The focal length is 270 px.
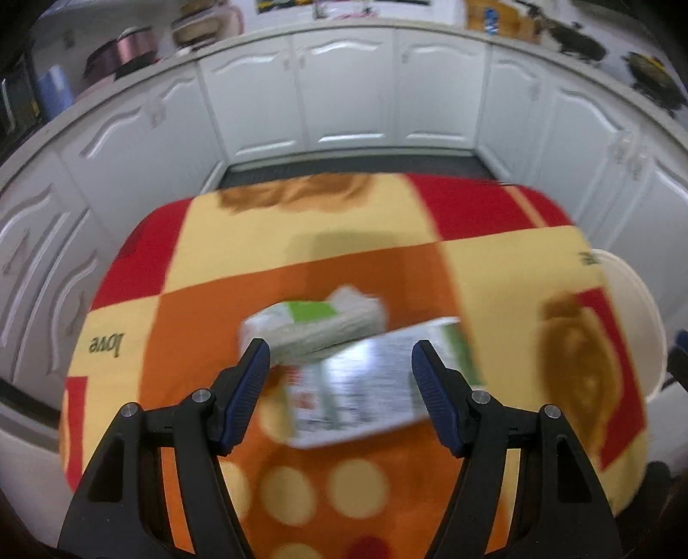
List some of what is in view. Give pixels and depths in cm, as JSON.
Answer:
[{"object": "soft packet", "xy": [318, 323], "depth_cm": 13.0}, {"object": "blanket", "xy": [224, 241], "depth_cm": 23.4}, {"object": "box", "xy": [366, 379], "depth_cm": 12.4}]

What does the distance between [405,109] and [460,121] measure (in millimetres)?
312

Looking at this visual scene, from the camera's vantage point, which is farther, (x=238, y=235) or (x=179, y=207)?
(x=179, y=207)

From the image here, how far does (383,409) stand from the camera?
114mm

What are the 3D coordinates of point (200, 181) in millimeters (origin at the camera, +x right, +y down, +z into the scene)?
(-629, -442, 1001)

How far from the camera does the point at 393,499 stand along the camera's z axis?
105 millimetres

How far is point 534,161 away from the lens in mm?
758

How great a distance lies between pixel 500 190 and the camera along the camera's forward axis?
0.254 meters

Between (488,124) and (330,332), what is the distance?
1414mm

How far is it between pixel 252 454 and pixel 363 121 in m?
1.358

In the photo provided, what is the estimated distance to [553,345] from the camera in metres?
0.146

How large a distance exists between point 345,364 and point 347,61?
4.127 ft

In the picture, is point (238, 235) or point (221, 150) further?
point (221, 150)

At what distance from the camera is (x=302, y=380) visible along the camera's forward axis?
125mm

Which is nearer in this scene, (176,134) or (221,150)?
(176,134)

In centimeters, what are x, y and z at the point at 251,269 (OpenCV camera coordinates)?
(-7.4, -0.9, 21.0)

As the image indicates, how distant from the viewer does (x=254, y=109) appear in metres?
1.040

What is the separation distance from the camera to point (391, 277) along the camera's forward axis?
194 millimetres
